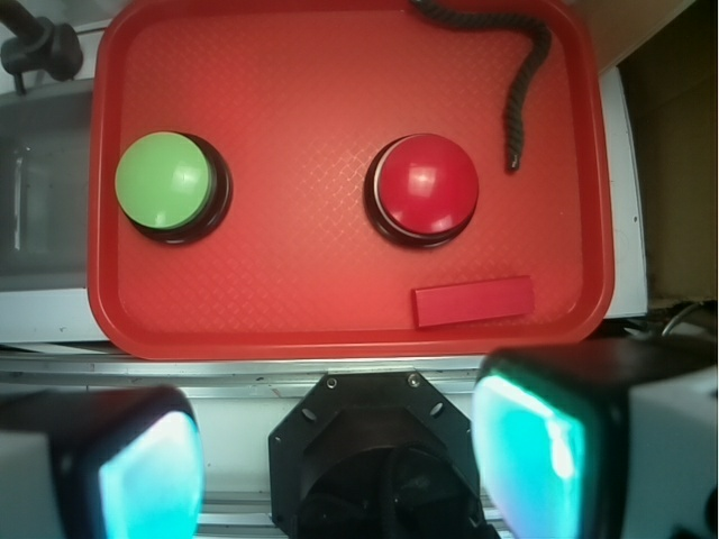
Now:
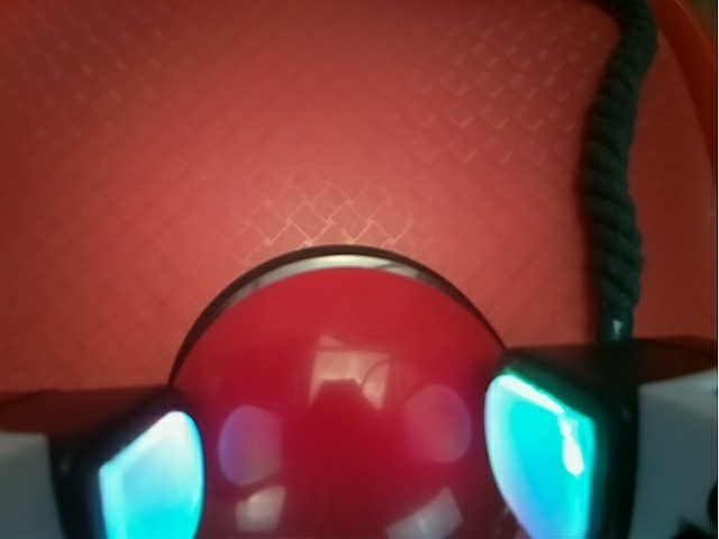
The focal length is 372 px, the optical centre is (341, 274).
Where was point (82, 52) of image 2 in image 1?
[311, 61]
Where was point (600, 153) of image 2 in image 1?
[510, 102]
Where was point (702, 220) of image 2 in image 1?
[561, 128]
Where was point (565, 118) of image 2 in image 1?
[501, 89]
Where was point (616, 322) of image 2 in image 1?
[513, 162]
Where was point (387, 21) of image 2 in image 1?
[431, 50]
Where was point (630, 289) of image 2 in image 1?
[517, 150]
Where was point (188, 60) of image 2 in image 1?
[355, 67]
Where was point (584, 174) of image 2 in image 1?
[506, 111]
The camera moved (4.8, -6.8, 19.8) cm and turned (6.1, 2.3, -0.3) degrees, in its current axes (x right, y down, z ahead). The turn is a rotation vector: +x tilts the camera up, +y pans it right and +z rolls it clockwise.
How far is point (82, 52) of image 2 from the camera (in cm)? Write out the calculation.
Match in image 1: (311, 61)
Lens distortion: too large to triangulate
Depth ≈ 10.9 cm
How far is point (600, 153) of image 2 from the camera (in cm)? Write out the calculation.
Match in image 1: (510, 102)
Lens distortion: too large to triangulate
Depth ≈ 10.1 cm
